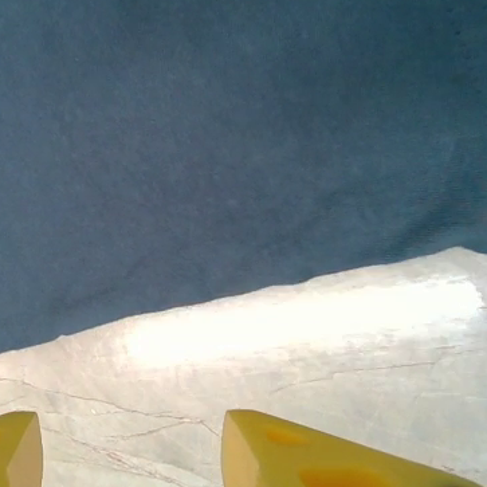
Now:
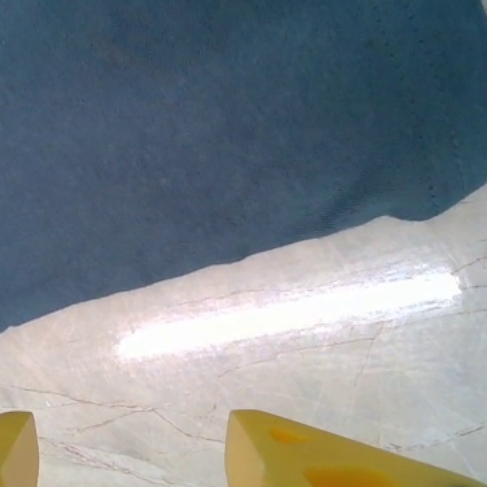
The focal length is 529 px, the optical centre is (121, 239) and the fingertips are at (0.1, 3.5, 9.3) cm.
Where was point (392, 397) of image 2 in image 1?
[449, 421]
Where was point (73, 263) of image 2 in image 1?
[132, 277]
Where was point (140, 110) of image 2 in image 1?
[212, 132]
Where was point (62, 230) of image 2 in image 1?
[123, 244]
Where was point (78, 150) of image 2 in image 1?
[145, 168]
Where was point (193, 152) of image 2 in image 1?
[264, 175]
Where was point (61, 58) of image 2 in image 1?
[135, 78]
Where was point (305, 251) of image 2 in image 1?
[371, 276]
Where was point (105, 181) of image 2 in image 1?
[171, 200]
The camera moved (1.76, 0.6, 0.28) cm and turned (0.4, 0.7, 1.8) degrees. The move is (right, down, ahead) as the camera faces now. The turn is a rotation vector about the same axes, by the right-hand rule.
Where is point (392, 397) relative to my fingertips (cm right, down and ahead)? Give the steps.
Match in image 1: (449, 421)
Lens distortion: small
With the camera's turn undone = (449, 421) rotated by (-0.4, -0.7, -1.8) degrees = (446, 414)
Parallax in x = 446 - 392 = 54 px
Pixels from centre = 446 - 121 = 325 px
Depth = (focal length * move right - pixels from centre * move ahead) / parallax = (529 * 1.76 - 325 * 0.28) / 54 = (931.04 - 91) / 54 = 840.04 / 54 = 15.6 cm
Right of the camera = (x - centre x) * depth / focal length = (392 - 121) * 15.6 / 529 = 8.0 cm
Down from the camera = (y - centre y) * depth / focal length = (397 - 239) * 15.6 / 529 = 4.7 cm
From the fingertips = (right, down, depth) - fingertips = (8.0, 4.7, 15.6) - (0.1, 3.5, 9.3) = (7.9, 1.2, 6.3) cm
Between the fingers? no
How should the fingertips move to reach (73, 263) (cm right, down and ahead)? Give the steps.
Match in image 1: (132, 277)
Lens distortion: small
With the camera's turn undone = (132, 277) rotated by (-0.4, -0.7, -1.8) degrees = (127, 280)
Parallax in x = 127 - 73 = 54 px
Pixels from centre = 127 - 121 = 6 px
Depth = (focal length * move right - pixels from centre * move ahead) / parallax = (529 * 1.76 - 6 * 0.28) / 54 = (931.04 - 1.68) / 54 = 929.36 / 54 = 17.2 cm
Right of the camera = (x - centre x) * depth / focal length = (73 - 121) * 17.2 / 529 = -1.6 cm
Down from the camera = (y - centre y) * depth / focal length = (263 - 239) * 17.2 / 529 = 0.8 cm
From the fingertips = (right, down, depth) - fingertips = (-1.6, 0.8, 17.2) - (0.1, 3.5, 9.3) = (-1.7, -2.7, 7.9) cm
Between the fingers? no
